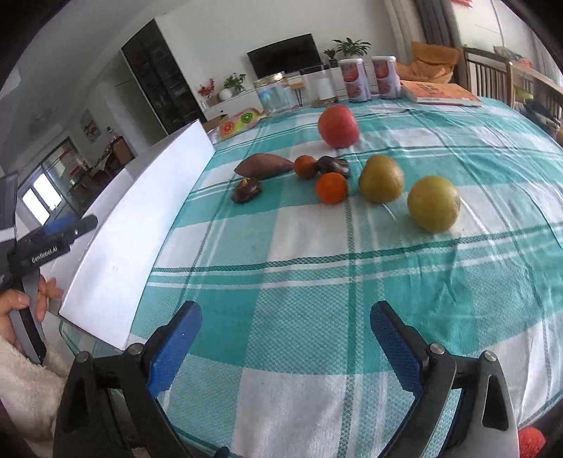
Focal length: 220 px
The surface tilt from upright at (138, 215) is 3 degrees.
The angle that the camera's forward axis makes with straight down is 49 degrees.
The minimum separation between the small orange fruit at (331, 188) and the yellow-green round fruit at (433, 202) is 7.1 cm.
